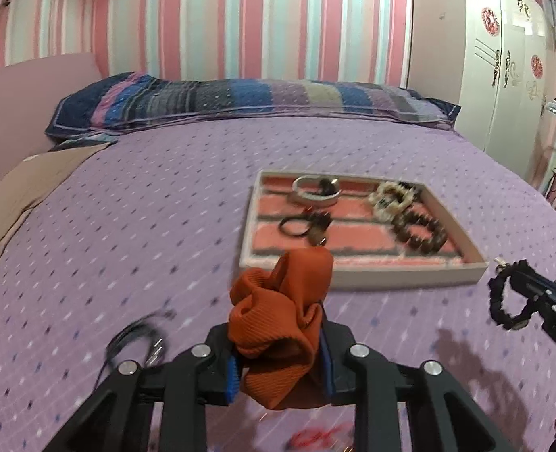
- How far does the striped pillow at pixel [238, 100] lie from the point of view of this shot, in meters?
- 0.950 m
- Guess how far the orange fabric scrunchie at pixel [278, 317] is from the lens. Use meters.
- 0.075 m
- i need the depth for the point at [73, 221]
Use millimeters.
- 359 mm
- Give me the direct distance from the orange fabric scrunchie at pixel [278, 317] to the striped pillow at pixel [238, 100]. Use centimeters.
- 105.4 cm
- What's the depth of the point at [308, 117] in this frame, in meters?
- 0.979 m
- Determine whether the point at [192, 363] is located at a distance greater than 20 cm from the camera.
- No
